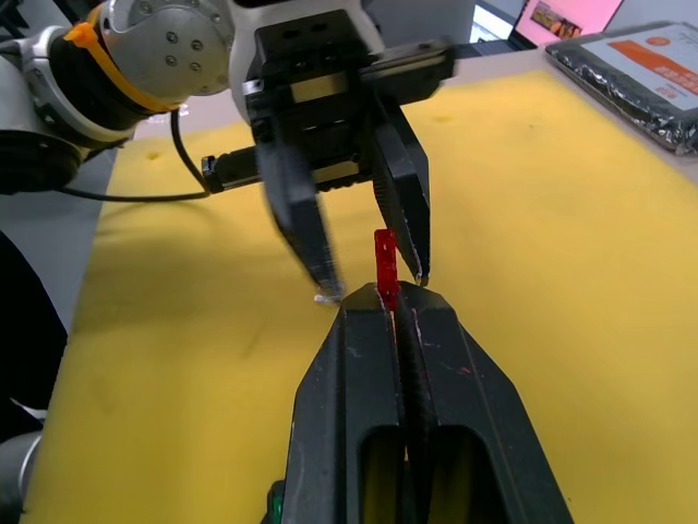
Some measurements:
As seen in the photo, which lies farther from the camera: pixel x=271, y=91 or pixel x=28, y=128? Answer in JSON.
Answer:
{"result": "pixel x=28, y=128"}
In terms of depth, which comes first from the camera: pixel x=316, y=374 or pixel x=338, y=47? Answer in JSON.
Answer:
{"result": "pixel x=316, y=374"}
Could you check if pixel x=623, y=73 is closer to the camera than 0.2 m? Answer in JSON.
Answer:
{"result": false}
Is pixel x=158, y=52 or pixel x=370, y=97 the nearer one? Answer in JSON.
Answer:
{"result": "pixel x=370, y=97"}
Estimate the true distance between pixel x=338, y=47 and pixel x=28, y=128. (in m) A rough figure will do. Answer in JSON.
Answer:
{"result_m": 0.20}
